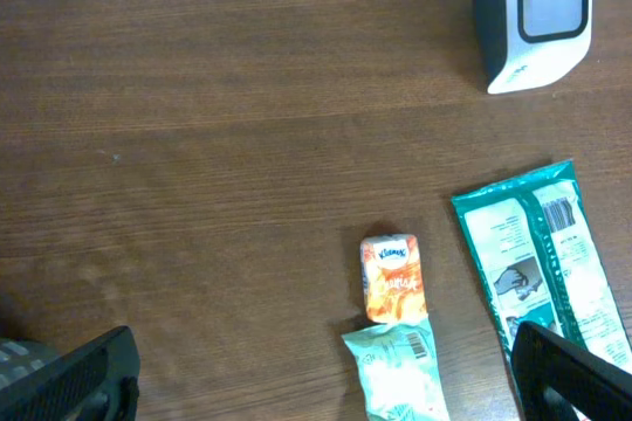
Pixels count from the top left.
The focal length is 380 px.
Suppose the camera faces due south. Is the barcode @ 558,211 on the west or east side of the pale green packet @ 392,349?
West.

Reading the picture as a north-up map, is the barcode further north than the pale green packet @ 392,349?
Yes.

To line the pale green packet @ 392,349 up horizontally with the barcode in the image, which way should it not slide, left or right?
Left.

